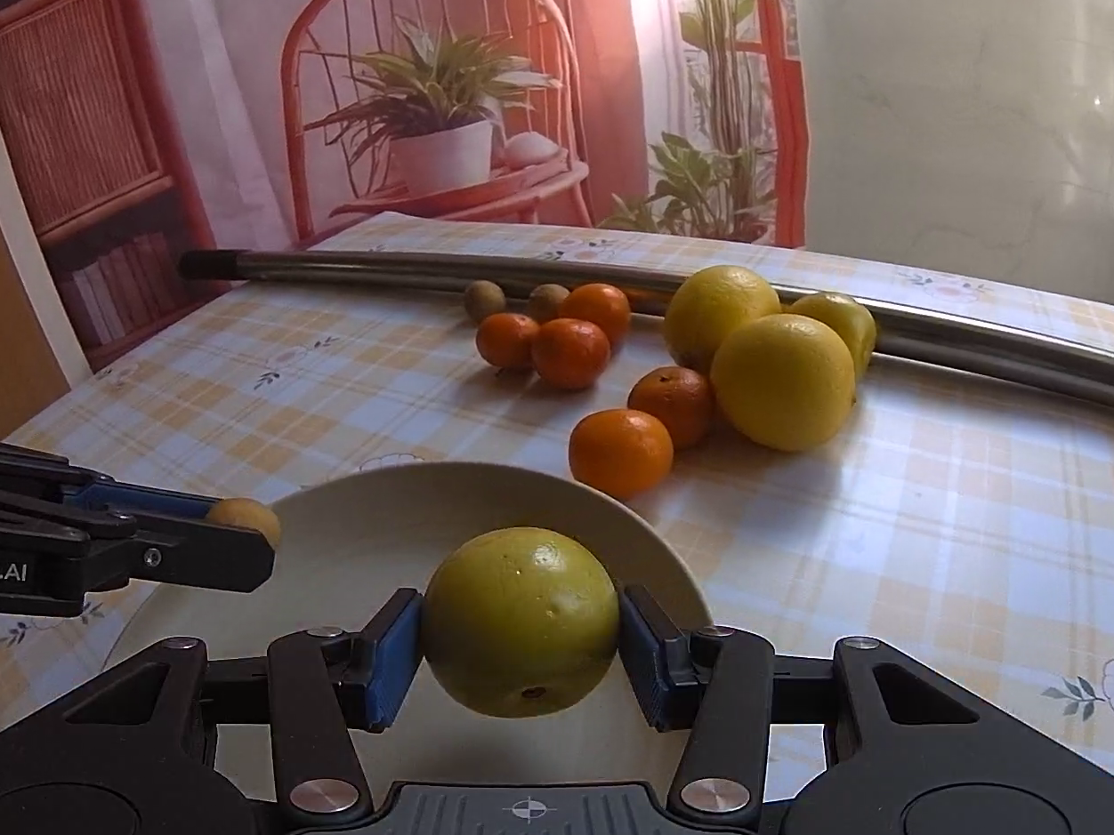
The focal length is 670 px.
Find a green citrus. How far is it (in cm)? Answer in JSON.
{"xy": [523, 621], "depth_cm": 12.0}
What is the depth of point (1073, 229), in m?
0.941
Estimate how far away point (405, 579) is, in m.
0.238
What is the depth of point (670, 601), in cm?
18.8
